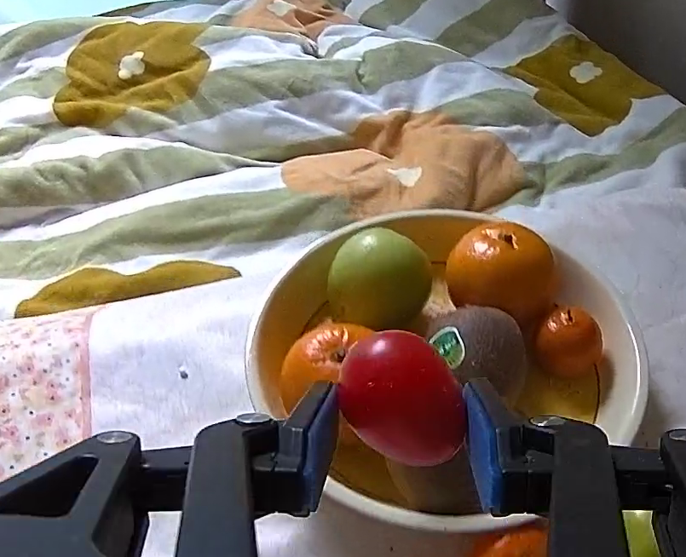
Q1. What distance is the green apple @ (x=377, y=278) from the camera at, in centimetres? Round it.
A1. Approximately 33 cm

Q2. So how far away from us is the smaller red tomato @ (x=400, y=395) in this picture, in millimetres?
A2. Approximately 140 mm

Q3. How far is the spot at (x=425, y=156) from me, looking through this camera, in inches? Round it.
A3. Approximately 30 in

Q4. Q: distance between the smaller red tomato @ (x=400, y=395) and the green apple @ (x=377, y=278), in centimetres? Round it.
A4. Approximately 19 cm

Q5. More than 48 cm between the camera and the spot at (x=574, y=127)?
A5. Yes

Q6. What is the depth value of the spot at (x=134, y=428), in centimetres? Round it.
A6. Approximately 32 cm

